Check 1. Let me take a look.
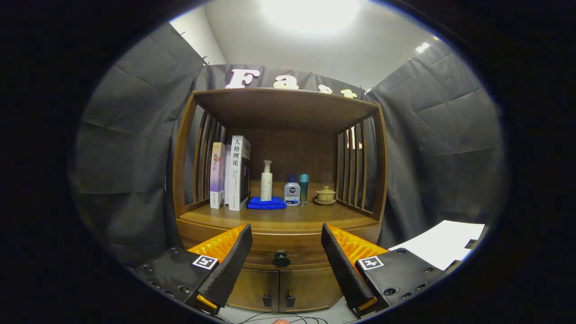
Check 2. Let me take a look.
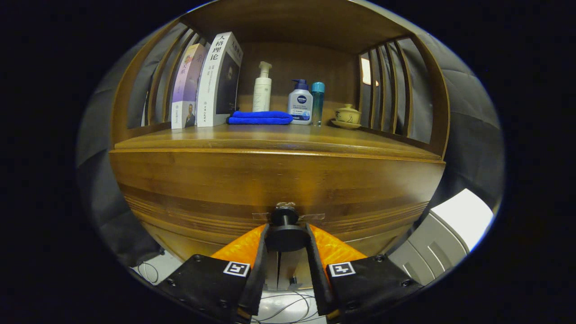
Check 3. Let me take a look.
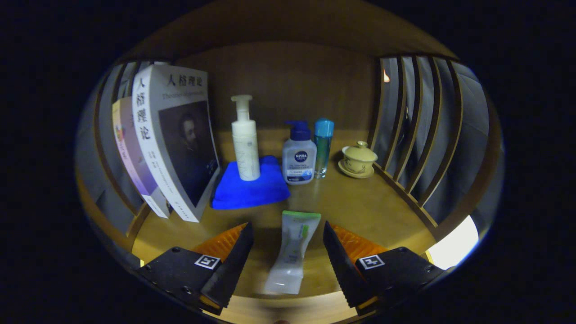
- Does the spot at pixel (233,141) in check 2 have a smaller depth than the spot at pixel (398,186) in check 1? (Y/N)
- Y.
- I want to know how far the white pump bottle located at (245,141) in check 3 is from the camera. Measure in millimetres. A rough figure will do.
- 243 millimetres.
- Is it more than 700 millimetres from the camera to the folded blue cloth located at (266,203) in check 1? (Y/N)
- N.
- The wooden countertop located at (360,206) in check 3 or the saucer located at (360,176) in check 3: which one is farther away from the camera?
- The saucer.
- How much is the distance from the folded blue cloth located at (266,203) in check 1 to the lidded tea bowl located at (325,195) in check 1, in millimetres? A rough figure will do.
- 236 millimetres.
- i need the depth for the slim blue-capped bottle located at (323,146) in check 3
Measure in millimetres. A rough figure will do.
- 267 millimetres.
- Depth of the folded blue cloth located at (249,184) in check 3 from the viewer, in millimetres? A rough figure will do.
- 259 millimetres.
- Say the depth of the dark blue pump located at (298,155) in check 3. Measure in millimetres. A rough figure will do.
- 249 millimetres.
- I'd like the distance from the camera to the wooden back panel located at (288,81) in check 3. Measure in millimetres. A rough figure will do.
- 270 millimetres.
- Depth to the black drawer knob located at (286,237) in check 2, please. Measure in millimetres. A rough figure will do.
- 114 millimetres.
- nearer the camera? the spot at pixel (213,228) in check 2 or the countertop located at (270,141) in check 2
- The countertop located at (270,141) in check 2.
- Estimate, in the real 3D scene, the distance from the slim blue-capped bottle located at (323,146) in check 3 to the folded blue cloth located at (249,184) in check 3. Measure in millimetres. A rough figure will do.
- 157 millimetres.
